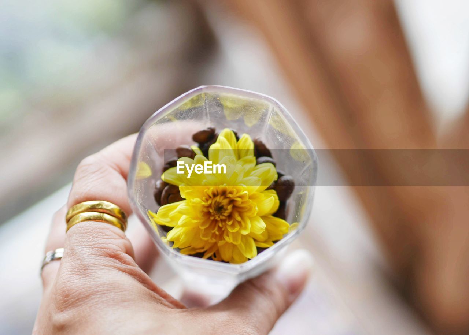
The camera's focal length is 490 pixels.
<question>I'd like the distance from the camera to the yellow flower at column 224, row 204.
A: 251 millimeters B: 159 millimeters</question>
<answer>B</answer>
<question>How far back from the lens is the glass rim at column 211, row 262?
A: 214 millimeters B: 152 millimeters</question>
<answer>B</answer>
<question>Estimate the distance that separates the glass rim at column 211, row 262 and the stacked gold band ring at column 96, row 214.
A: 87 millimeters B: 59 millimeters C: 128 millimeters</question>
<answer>B</answer>
